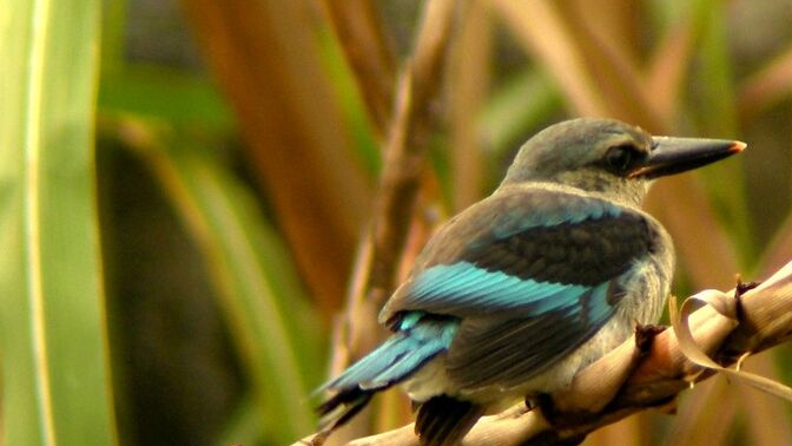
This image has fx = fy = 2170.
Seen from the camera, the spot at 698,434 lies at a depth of 91 cm.
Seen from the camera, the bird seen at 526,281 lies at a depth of 72 cm.
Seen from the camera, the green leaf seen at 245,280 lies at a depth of 93 cm.
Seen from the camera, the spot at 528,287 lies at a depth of 72 cm.
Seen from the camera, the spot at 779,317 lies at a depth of 52 cm.
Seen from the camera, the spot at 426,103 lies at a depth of 73 cm.
